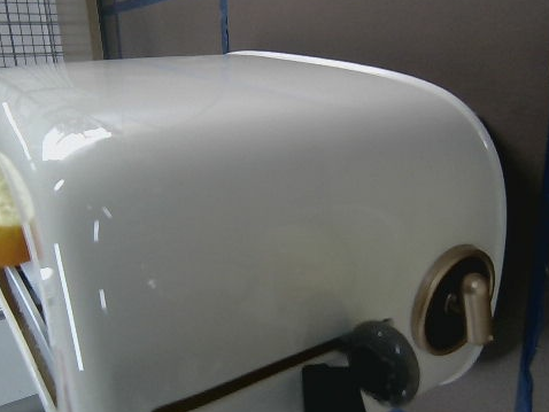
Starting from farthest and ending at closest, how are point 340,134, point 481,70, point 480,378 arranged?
point 480,378
point 481,70
point 340,134

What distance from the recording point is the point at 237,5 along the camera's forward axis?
34.8 cm

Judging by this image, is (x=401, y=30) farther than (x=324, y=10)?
No

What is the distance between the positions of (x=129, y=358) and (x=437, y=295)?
3.87 inches

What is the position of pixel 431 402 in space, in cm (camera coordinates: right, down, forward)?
(7.7, 9.7, 25.9)

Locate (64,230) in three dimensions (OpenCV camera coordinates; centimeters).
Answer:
(-4.8, 0.5, 12.3)

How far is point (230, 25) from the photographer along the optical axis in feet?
1.183

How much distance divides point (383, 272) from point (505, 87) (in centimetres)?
8.9

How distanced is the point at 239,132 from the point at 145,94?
0.037 m

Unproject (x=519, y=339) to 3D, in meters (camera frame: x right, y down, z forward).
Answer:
(0.098, 0.053, 0.208)

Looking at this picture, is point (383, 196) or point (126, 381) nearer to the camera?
point (126, 381)

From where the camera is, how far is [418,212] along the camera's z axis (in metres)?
0.168

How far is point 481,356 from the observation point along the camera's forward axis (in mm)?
227

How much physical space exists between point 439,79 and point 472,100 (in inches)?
0.74

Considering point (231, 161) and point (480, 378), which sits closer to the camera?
point (231, 161)

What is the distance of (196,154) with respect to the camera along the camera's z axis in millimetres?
137

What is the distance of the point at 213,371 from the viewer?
0.456 ft

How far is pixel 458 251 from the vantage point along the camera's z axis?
176 millimetres

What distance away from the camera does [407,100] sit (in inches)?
7.18

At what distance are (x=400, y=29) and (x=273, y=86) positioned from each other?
82 millimetres

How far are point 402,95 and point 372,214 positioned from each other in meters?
0.052

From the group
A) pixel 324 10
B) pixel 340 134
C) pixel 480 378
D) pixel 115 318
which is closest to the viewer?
pixel 115 318

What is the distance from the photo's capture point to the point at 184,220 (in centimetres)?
13.1
